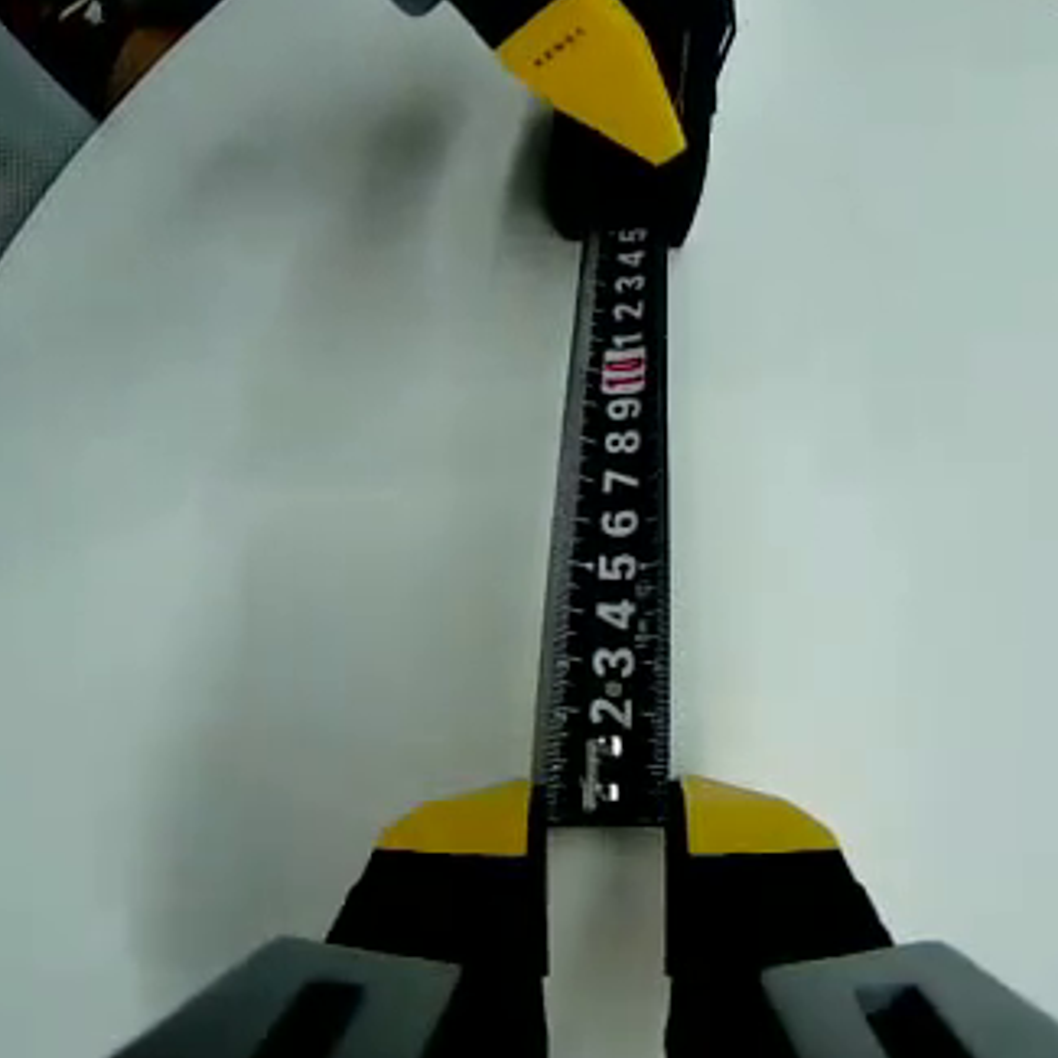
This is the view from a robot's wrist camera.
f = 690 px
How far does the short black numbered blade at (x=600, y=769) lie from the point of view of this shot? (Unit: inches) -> Measured from the camera, the short black numbered blade at (x=600, y=769) is 4.4 in away.
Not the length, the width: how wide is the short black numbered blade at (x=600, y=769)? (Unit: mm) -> The real-world width of the short black numbered blade at (x=600, y=769) is close to 21 mm.
